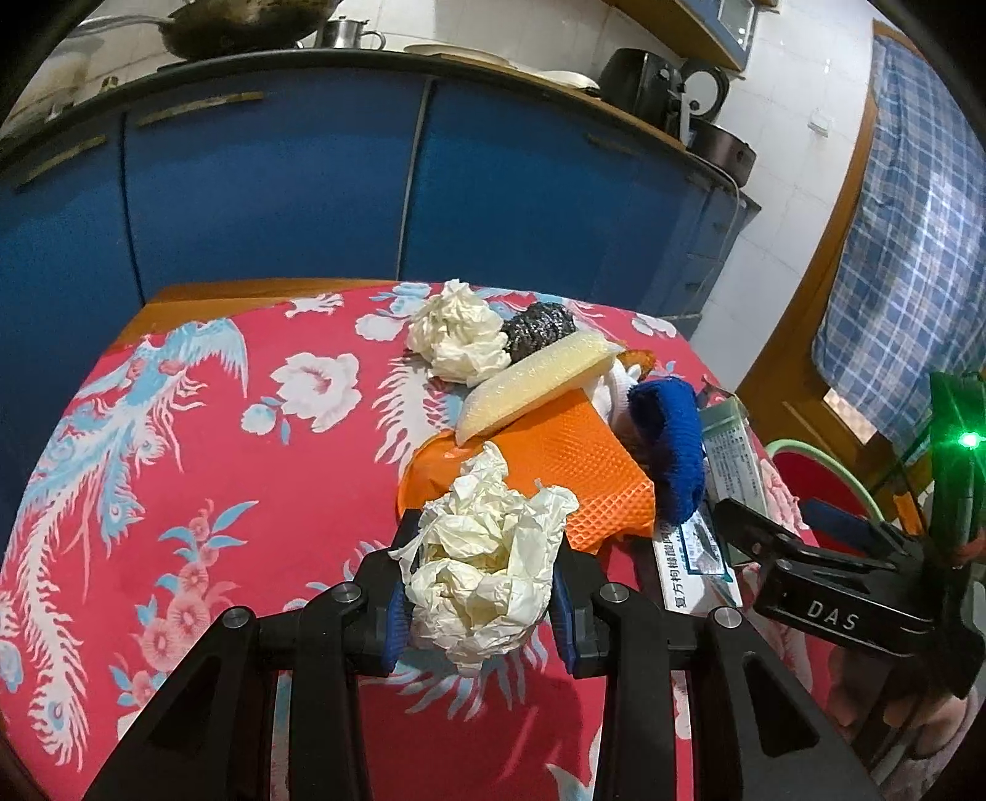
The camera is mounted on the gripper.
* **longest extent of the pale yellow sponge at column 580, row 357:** 8.6 cm
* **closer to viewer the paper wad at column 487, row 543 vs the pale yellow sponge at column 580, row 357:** the paper wad
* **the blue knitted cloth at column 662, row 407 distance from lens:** 15.4 cm
